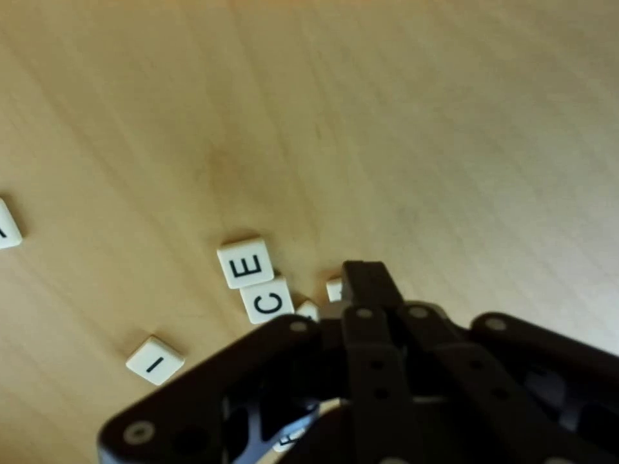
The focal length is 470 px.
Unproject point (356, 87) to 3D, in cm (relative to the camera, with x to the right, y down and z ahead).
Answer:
(1.5, -4.8, 15.9)

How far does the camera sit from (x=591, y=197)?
0.604ft

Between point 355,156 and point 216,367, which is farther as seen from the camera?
point 355,156

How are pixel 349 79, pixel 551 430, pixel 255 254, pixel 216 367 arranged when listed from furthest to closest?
pixel 255 254, pixel 349 79, pixel 216 367, pixel 551 430

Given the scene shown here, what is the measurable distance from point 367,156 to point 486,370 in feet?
0.30

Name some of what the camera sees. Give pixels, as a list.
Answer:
- tile (335,289)

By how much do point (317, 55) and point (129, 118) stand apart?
0.07 m

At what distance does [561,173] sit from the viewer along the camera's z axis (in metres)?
0.18

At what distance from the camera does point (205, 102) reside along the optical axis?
15.7 centimetres

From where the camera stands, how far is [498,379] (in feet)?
0.31

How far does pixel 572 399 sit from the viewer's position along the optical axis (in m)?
0.11

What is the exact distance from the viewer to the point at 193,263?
184mm

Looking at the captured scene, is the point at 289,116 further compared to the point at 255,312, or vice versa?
the point at 255,312

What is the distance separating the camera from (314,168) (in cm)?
17.0

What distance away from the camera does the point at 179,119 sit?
0.521ft

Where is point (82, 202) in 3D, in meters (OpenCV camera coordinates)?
(-0.083, -0.011, 0.169)

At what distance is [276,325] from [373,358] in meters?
0.03

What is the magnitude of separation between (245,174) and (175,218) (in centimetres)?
3.2
